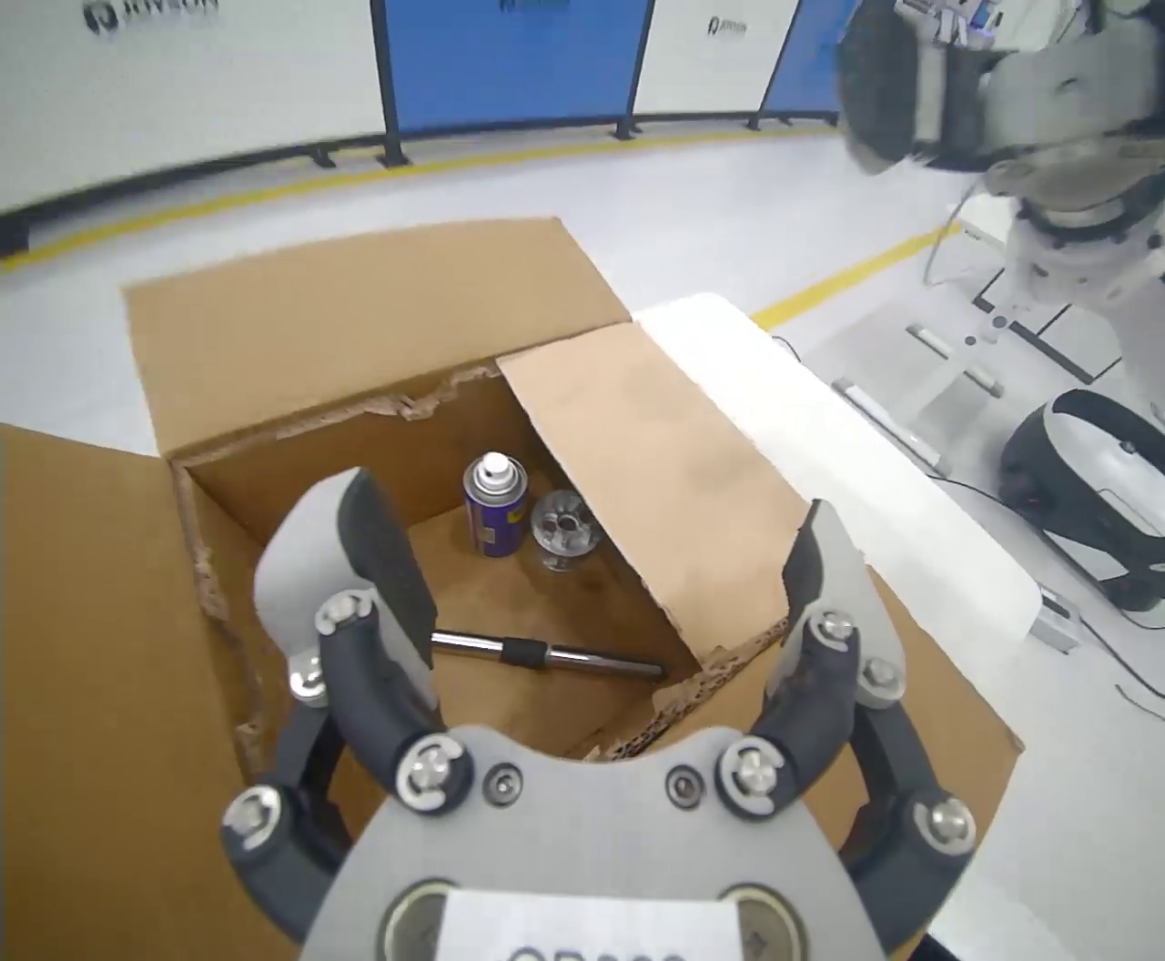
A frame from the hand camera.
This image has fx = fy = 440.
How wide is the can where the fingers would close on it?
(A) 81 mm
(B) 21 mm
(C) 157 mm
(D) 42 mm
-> D
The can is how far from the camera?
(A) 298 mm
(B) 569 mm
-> A
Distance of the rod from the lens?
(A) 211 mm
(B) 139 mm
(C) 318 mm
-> C
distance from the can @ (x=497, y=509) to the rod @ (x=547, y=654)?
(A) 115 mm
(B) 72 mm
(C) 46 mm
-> A
